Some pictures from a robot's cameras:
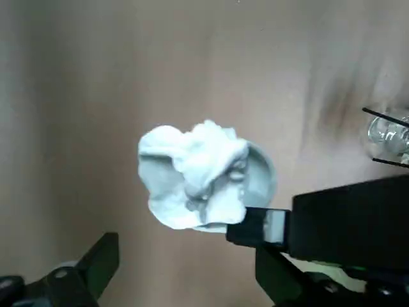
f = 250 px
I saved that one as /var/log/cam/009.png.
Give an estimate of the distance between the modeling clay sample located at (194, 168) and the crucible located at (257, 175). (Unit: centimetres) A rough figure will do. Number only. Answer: 5
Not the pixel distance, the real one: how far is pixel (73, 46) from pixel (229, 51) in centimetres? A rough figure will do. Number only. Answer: 18
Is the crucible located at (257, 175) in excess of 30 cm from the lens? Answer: No
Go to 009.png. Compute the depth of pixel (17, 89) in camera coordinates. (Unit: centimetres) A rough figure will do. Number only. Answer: 27
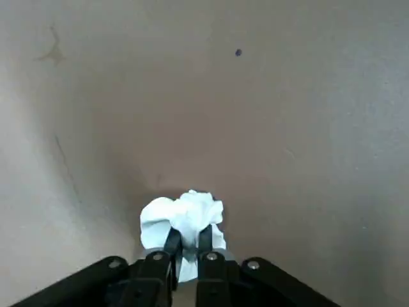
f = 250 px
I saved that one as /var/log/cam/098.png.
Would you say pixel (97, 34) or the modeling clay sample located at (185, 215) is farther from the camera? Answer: modeling clay sample located at (185, 215)
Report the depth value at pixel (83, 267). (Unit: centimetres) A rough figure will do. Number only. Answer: 18
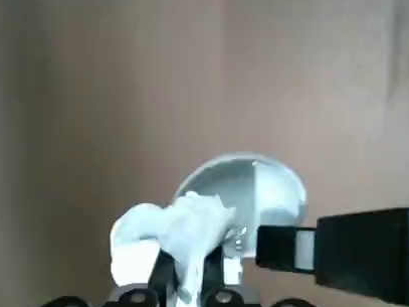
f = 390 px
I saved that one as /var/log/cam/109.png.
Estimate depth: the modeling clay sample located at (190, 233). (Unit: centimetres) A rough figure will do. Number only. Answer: 14
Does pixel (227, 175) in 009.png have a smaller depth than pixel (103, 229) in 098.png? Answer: Yes
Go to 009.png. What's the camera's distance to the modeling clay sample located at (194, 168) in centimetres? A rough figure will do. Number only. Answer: 12
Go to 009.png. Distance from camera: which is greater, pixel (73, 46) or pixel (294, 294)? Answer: pixel (73, 46)
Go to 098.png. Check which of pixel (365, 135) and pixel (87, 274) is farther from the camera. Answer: pixel (365, 135)
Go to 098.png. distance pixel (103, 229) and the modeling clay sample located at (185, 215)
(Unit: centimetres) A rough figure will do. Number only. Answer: 6
